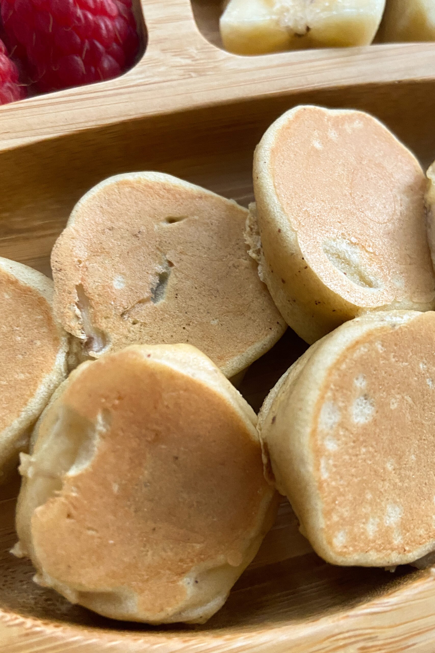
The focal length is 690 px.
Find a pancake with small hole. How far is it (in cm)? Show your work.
Pixel: (161, 272)
Endpoints: (63, 231), (284, 325)
Apparent span = √((284 - 63)² + (325 - 231)²) = 240 px
True span ≈ 4.4 cm
Depth = focal length · true span / apparent span = 690 · 4.4 / 240 = 12.7 cm
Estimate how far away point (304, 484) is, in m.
0.10
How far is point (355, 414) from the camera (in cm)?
10.5
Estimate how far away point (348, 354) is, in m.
0.10
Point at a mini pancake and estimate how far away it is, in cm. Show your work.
Pixel: (145, 488)
Endpoints: (127, 619), (164, 347)
Apparent span = √((164 - 127)² + (619 - 347)²) = 275 px
True span ≈ 4.1 cm
Depth = focal length · true span / apparent span = 690 · 4.1 / 275 = 10.3 cm
